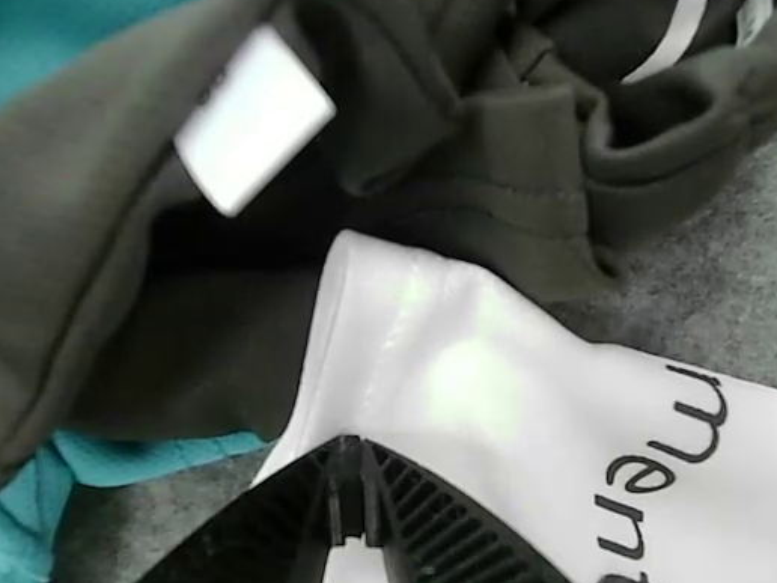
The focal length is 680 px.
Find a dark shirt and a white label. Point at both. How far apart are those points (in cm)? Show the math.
Dark shirt: pixel (77, 216), depth ~ 7.0 cm
White label: pixel (250, 118), depth ~ 7.0 cm
Offset in the image plane ~ 2.0 cm
Depth offset = 7.0 - 7.0 = 0.0 cm
Total distance = sqrt(offset in the image plane**2 + depth offset**2) = sqrt(2.0**2 + 0.0**2) = 2.0 cm
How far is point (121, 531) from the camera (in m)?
0.14
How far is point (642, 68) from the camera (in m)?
0.12
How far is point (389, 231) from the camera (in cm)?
11.8
